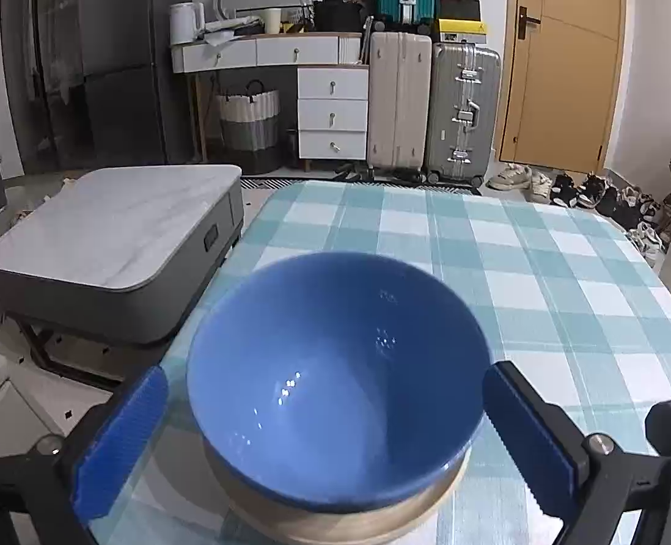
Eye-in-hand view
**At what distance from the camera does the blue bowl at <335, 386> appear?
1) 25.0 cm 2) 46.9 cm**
1

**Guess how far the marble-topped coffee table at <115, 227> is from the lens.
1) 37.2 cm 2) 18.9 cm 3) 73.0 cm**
3

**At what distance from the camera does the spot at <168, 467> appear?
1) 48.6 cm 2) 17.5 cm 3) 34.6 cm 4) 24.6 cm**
4

